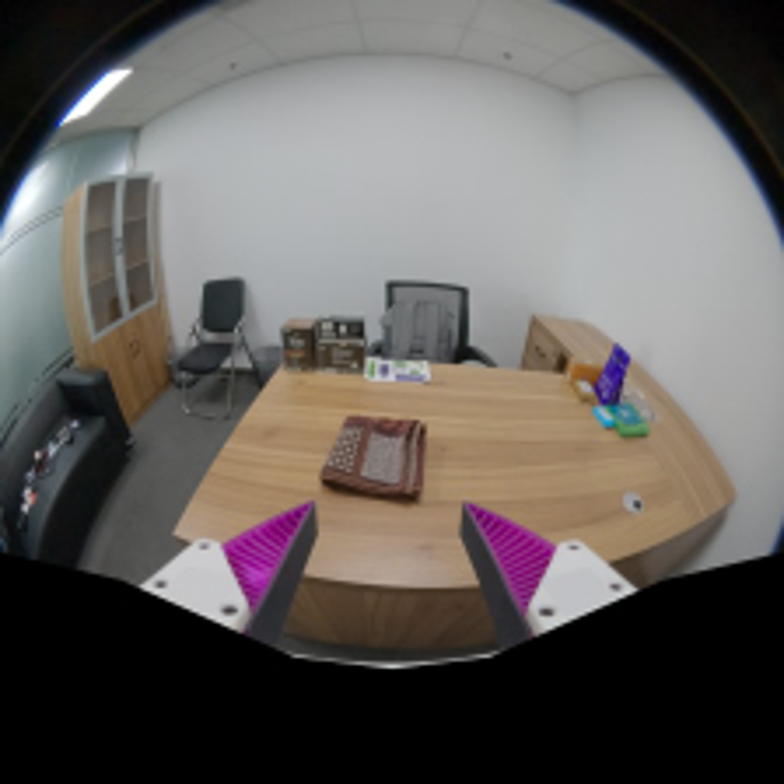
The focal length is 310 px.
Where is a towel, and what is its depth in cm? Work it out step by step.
Location: (369, 456)
Edge pixels: (331, 453), (422, 460)
Size in pixels = sqrt((422 - 331)^2 + (460 - 453)^2) = 91 px
Physical size ≈ 17.2 cm
Distance from the camera = focal length * physical size / size in pixels = 310 * 17.2 / 91 = 58.6 cm
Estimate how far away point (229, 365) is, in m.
2.25
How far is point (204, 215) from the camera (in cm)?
160.8
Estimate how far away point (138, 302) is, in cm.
160.6
